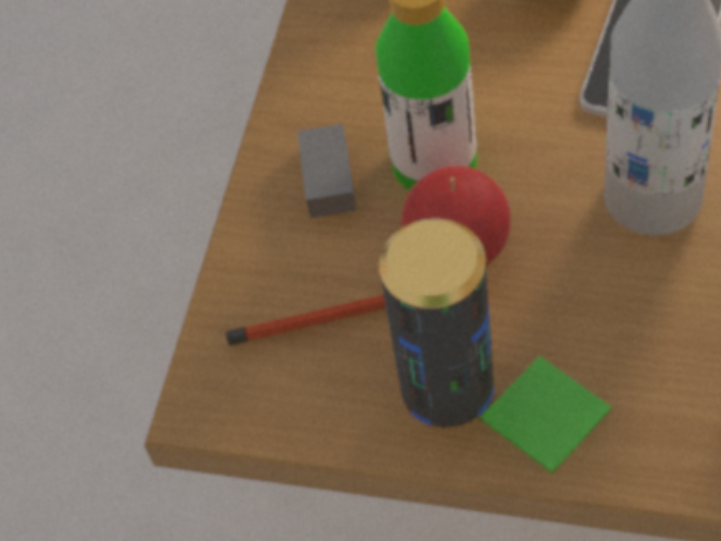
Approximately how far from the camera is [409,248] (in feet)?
2.390

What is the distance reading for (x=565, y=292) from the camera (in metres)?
0.862

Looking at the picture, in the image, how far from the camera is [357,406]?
83.5 cm

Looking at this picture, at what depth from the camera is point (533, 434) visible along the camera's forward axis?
80.9cm

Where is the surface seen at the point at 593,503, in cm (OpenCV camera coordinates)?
(12.5, 12.6, 78.6)

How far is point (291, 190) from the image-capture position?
92.7 cm

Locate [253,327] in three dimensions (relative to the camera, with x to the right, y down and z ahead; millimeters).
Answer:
(-63, 33, 862)

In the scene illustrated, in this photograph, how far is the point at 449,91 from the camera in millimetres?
837

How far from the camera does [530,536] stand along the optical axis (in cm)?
156.5

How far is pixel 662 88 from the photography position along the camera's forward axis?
2.521ft

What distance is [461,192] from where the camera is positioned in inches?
32.96

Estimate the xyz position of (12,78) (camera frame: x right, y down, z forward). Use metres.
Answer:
(-0.476, -0.263, 2.024)
